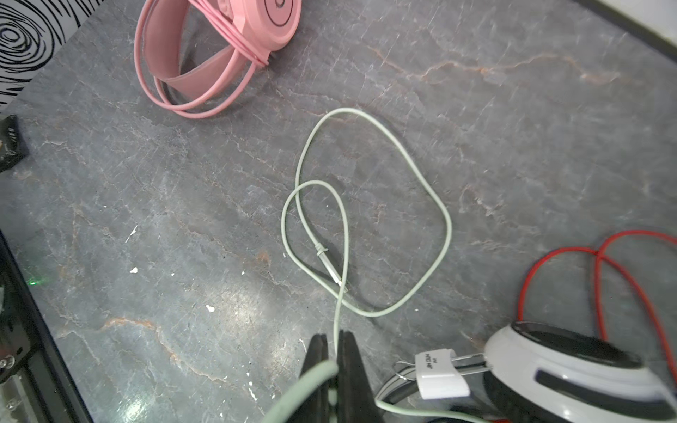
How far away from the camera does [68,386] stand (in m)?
0.291

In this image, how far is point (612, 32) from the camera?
24.7cm

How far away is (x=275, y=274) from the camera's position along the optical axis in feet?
0.881

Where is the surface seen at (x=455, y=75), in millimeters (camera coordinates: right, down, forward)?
(141, -141, 268)

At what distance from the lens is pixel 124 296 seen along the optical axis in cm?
29.6

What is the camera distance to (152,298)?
29.0 cm

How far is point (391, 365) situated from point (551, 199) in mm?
220

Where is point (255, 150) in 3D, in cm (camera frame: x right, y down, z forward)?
(-9.4, -6.9, 29.6)

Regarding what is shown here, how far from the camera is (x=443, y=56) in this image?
273 millimetres

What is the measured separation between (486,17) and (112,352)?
578 mm

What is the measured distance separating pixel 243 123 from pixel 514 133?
0.311 m

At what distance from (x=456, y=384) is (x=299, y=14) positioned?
0.391 metres

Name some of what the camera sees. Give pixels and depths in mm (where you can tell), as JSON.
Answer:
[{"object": "white-and-black headset", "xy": [571, 369], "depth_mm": 142}, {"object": "pale green cable", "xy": [449, 226]}]

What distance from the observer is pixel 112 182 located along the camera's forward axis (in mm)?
325

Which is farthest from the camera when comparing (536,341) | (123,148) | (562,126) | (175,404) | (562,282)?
(123,148)

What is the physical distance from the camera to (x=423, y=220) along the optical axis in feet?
0.822

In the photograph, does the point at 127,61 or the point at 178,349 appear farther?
the point at 127,61

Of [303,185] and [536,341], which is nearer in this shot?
[536,341]
